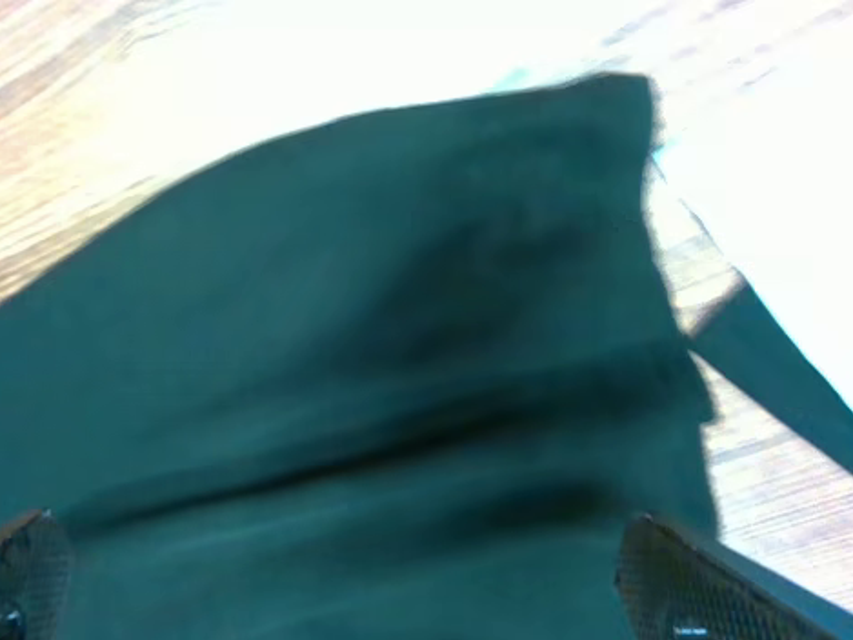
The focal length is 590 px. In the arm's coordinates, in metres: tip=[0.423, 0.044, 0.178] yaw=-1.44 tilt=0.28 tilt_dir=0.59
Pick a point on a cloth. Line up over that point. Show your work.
Cloth: pixel (337, 397)
Spot straight below the gripper: (392, 335)
Offset right in the image ≈ -0.025 m
Offset up in the image ≈ -0.030 m
Image right, in the arm's axes = (cos(yaw), sin(yaw)) = (cos(-1.44), sin(-1.44)) = (0.130, -0.991)
Image up, in the arm's axes = (-sin(yaw), cos(yaw)) = (0.991, 0.130)
Move = offset right × image right + offset up × image up = -0.025 × (0.130, -0.991) + (-0.030) × (0.991, 0.130) = (-0.033, 0.021) m
Goal = tip + move = (0.423, 0.044) + (-0.033, 0.021) = (0.390, 0.065) m
Distance to move = √((-0.033)² + 0.021²) = 0.039 m
Lined up already (within 0.02 m)? 0.039 ≥ 0.02, so no
